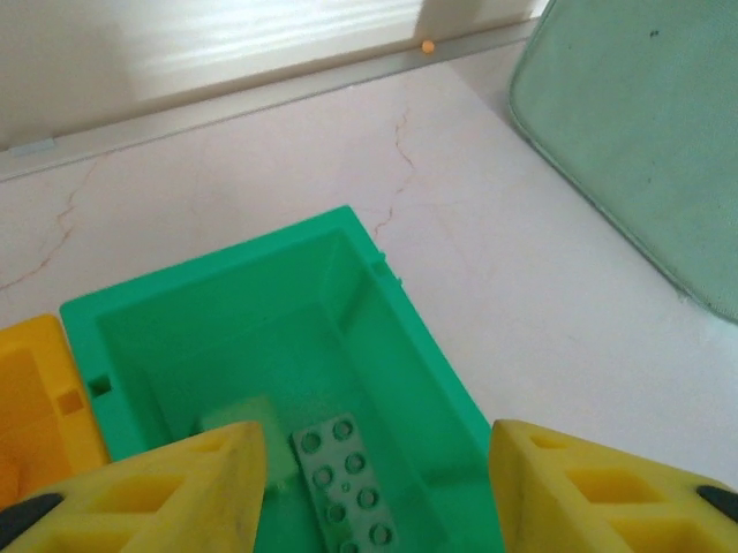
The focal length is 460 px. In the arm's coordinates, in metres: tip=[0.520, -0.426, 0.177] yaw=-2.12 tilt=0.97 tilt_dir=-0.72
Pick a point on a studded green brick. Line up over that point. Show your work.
Studded green brick: at (345, 478)
Where the gripper would land: (309, 490)
Error right in the picture ≈ 0.017 m
Error up in the picture ≈ 0.005 m
Picture right, in the arm's axes = (cos(yaw), sin(yaw)) = (cos(-2.12), sin(-2.12)) = (-0.522, -0.853)
Picture up, in the arm's axes = (-sin(yaw), cos(yaw)) = (0.853, -0.522)
Move = error right × picture right + error up × picture up = 0.017 × (-0.522, -0.853) + 0.005 × (0.853, -0.522) = (-0.005, -0.017) m
New position = tip + move = (0.520, -0.426) + (-0.005, -0.017) = (0.515, -0.443) m
Length of the move = √((-0.005)² + (-0.017)²) = 0.018 m
Already lined up (within 0.02 m)? 0.018 < 0.02, so yes
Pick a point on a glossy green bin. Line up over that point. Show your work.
Glossy green bin: at (209, 278)
Where the gripper would land: (309, 490)
Error right in the picture ≈ -0.051 m
Error up in the picture ≈ 0.071 m
Picture right, in the arm's axes = (cos(yaw), sin(yaw)) = (cos(-2.12), sin(-2.12)) = (-0.522, -0.853)
Picture up, in the arm's axes = (-sin(yaw), cos(yaw)) = (0.853, -0.522)
Move = error right × picture right + error up × picture up = -0.051 × (-0.522, -0.853) + 0.071 × (0.853, -0.522) = (0.087, 0.006) m
New position = tip + move = (0.520, -0.426) + (0.087, 0.006) = (0.607, -0.420) m
Length of the move = √(0.087² + 0.006²) = 0.087 m
Already lined up (within 0.02 m)? 0.087 ≥ 0.02, so no
